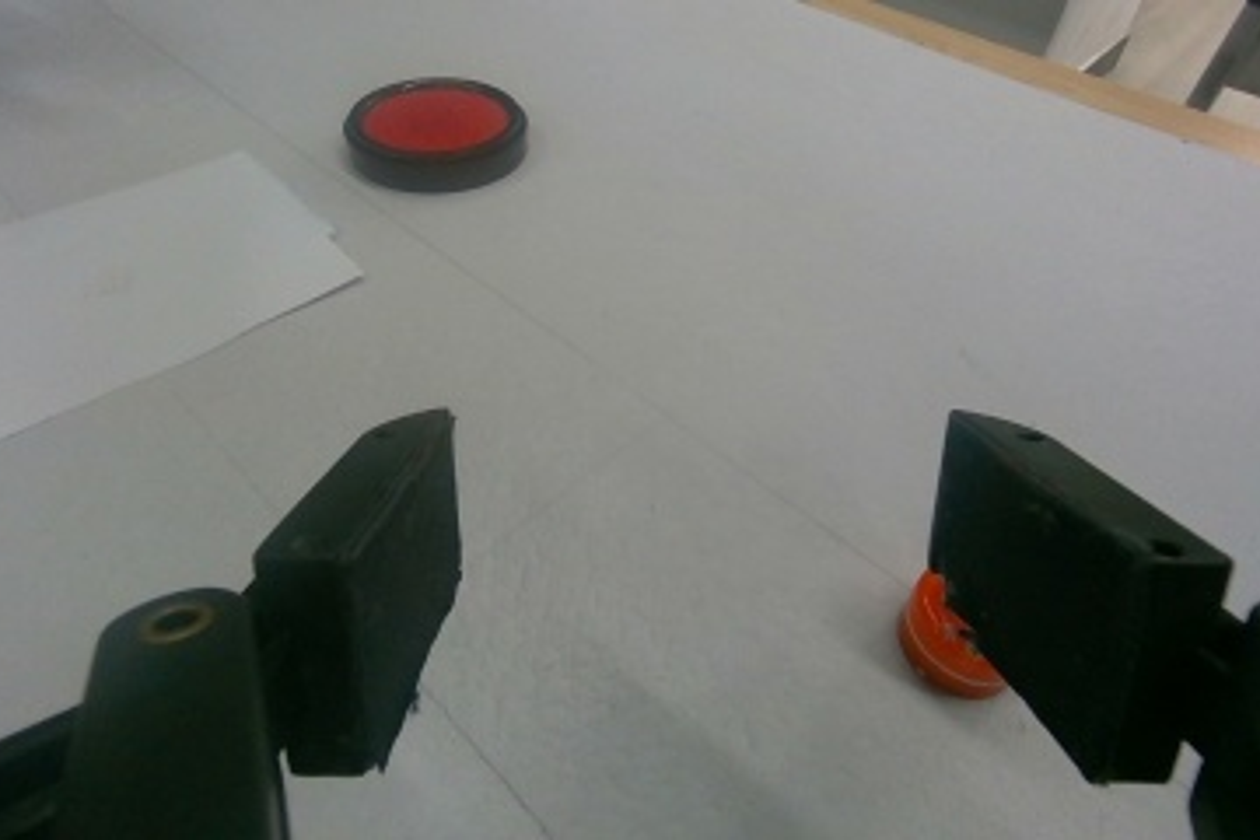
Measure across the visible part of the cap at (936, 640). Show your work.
Actual size ≈ 2.3 cm
Opposite edges: (911, 596), (971, 699)
Size in pixels = sqrt((971 - 911)^2 + (699 - 596)^2) = 119 px
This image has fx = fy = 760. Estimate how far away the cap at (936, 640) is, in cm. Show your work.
Distance from the camera = focal length * actual size / size in pixels = 760 * 2.3 / 119 = 14.7 cm
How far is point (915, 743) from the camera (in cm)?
15.1
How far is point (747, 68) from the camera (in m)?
0.371
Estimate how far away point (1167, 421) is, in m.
0.217
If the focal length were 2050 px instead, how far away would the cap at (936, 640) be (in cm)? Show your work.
Distance from the camera = focal length * actual size / size in pixels = 2050 * 2.3 / 119 = 39.6 cm
